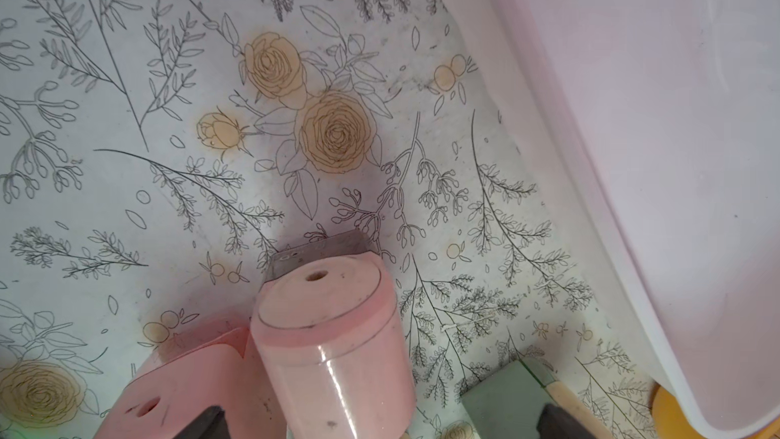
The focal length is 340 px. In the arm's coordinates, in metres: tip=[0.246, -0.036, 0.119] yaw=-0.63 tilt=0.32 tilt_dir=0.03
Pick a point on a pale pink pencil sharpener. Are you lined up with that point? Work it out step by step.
Pale pink pencil sharpener: pixel (325, 327)
Where the gripper would land: (371, 365)
Offset right in the picture ≈ -0.015 m
Offset up in the picture ≈ 0.015 m
Picture right, in the arm's axes = (cos(yaw), sin(yaw)) = (cos(-0.63), sin(-0.63)) = (0.808, -0.589)
Picture up, in the arm's axes = (-sin(yaw), cos(yaw)) = (0.589, 0.808)
Move = offset right · picture right + offset up · picture up = -0.015 · (0.808, -0.589) + 0.015 · (0.589, 0.808) = (-0.003, 0.021) m
Goal = tip + move = (0.246, -0.036) + (-0.003, 0.021) = (0.243, -0.015) m
Length of the move = √((-0.003)² + 0.021²) = 0.021 m
Lined up (within 0.02 m)? 0.021 ≥ 0.02, so no
